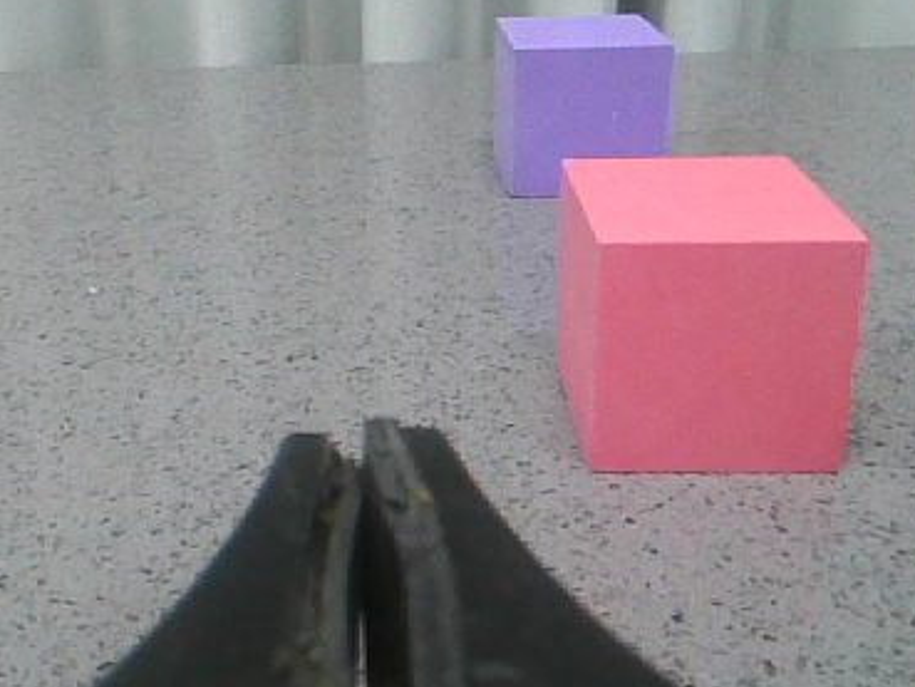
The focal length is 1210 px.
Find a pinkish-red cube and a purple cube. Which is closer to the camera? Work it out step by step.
Pinkish-red cube: pixel (710, 271), depth: about 27.7 cm
Purple cube: pixel (583, 80), depth: about 46.4 cm
Compare the depths: 27.7 < 46.4
Answer: pinkish-red cube
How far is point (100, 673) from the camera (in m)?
0.232
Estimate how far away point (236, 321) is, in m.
0.382
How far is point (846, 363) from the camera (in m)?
0.284
